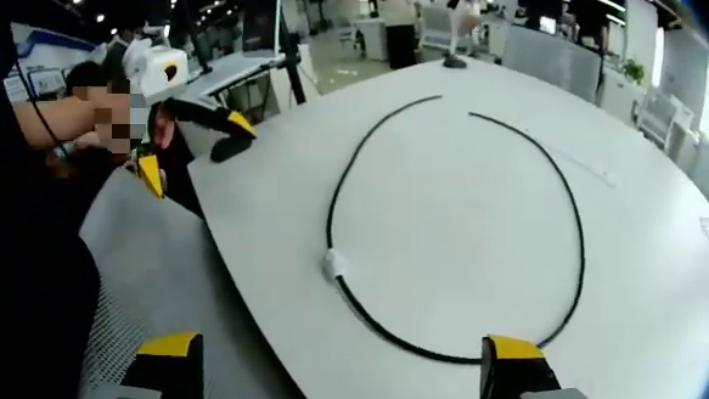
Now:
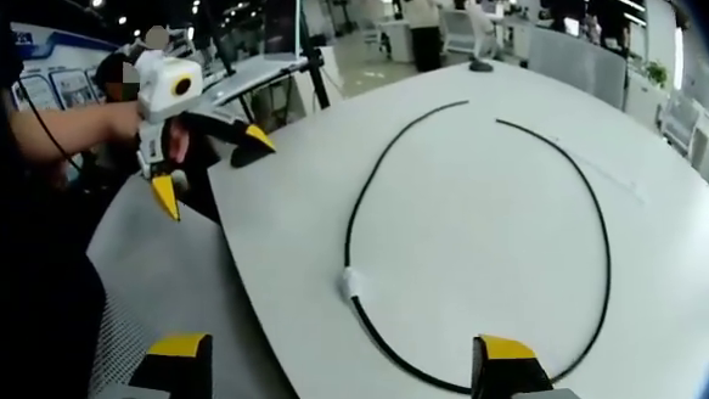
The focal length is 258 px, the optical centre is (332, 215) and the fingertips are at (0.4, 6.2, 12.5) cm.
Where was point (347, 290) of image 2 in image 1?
[331, 271]
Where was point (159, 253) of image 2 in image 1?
[146, 249]
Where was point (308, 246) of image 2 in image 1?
[291, 231]
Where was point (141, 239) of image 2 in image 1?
[129, 229]
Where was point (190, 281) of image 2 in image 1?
[177, 273]
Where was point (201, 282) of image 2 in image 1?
[187, 276]
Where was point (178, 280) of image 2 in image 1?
[165, 275]
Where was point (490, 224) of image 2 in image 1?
[466, 208]
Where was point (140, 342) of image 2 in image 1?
[132, 335]
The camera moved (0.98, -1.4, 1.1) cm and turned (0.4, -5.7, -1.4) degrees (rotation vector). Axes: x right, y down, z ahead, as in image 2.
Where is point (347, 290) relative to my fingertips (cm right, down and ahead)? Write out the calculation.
Same point in image 1: (331, 271)
Lens distortion: small
Corrected for the turn = (331, 271) rotated by (-0.4, 5.7, 1.4) degrees = (355, 273)
Shift in y = 273 − 290 = -17 px
Pixels from centre = 273 − 215 = 58 px
Depth = (focal length × move down − pixels from centre × move ahead) / shift = (258 × (-1.4) − 58 × 1.1) / (-17) = (-361.2 − 63.8) / (-17) = -425 / (-17) = 25.0 cm
Right of the camera ≈ 1.4 cm
Down from the camera ≈ 7.5 cm
Offset = (right, down, depth) − fingertips = (1.4, 7.5, 25.0) − (0.4, 6.2, 12.5) = (1.0, 1.3, 12.5) cm
Between the fingers? no
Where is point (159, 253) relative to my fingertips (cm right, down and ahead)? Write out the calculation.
Same point in image 1: (146, 249)
Lens distortion: too large to triangulate
Depth by eye ≈ 26.3 cm
Right of the camera ≈ -21.3 cm
Down from the camera ≈ 4.6 cm
Offset = (right, down, depth) − fingertips = (-21.3, 4.6, 26.3) − (0.4, 6.2, 12.5) = (-21.7, -1.6, 13.8) cm
Between the fingers? no
